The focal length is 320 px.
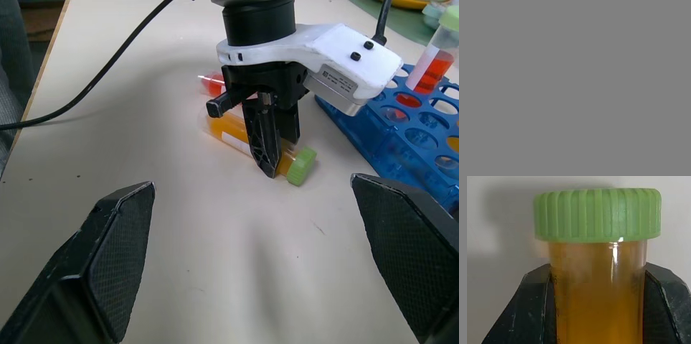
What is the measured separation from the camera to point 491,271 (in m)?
0.109

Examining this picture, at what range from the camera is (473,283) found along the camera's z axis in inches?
4.32

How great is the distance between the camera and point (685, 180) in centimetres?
10.2

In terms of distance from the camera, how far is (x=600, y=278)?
0.081 m

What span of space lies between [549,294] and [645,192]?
3.6 cm

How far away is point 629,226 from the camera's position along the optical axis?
0.255 feet

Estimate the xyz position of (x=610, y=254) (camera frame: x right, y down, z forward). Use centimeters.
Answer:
(0.8, -0.1, 8.0)

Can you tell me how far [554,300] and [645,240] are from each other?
30 millimetres

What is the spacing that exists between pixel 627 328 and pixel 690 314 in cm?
2.0

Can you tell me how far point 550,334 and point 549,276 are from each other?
0.019 metres

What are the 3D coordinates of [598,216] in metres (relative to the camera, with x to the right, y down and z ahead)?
(0.005, -0.011, 0.076)

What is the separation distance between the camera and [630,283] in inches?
3.30

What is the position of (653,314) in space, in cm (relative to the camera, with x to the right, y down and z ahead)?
(1.9, 1.4, 8.1)

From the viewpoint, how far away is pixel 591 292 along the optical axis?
8.2 cm

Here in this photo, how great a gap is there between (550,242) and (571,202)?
1.3 centimetres

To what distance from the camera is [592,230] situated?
7.7 centimetres

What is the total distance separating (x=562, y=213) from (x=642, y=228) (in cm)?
2.0

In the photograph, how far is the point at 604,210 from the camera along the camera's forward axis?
0.076 m
